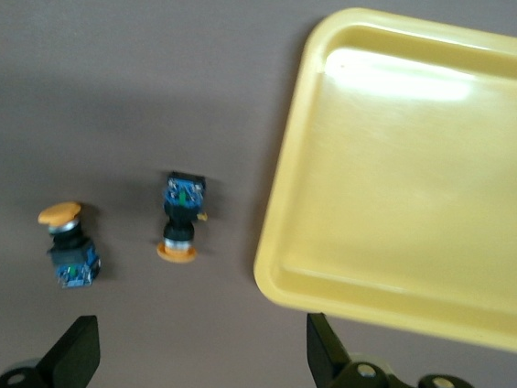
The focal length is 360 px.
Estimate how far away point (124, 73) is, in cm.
31.6
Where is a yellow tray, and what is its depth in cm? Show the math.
Position in the image: (390, 229)
Edges: (382, 324), (440, 24)
Size in pixels = sqrt((440 - 382)**2 + (324 - 24)**2) = 306 px
Real size ~ 26.6 cm
Depth = focal length * real size / size in pixels = 360 * 26.6 / 306 = 31.3 cm
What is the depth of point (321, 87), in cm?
30.8
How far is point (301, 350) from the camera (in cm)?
38.9
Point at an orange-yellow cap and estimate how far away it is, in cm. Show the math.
Position in the image: (60, 213)
Edges: (40, 223), (79, 206)
Size in pixels = sqrt((79 - 40)**2 + (223 - 206)**2) = 43 px
Real size ~ 3.8 cm
Depth = focal length * real size / size in pixels = 360 * 3.8 / 43 = 31.8 cm
